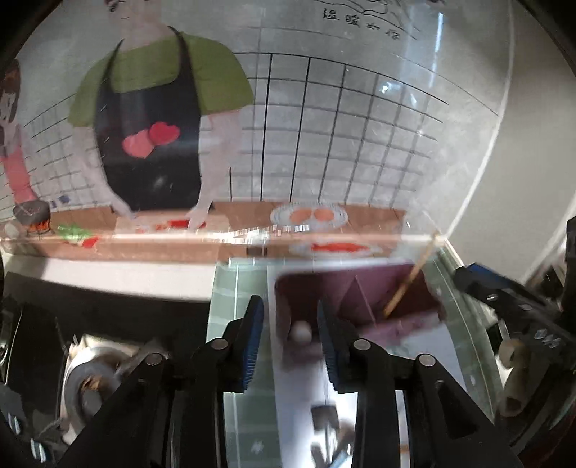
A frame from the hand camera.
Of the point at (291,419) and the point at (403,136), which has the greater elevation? the point at (403,136)
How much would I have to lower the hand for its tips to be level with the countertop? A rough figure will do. 17 centimetres
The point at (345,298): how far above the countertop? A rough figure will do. 6 centimetres
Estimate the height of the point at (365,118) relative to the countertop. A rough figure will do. 24 centimetres
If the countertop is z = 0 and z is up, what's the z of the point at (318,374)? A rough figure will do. 0 centimetres
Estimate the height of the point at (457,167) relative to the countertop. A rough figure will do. 21 centimetres
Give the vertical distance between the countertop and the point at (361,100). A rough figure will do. 26 centimetres
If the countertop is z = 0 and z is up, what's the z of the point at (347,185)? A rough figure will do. 14 centimetres
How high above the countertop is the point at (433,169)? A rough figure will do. 19 centimetres
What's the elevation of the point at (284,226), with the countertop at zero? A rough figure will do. 7 centimetres
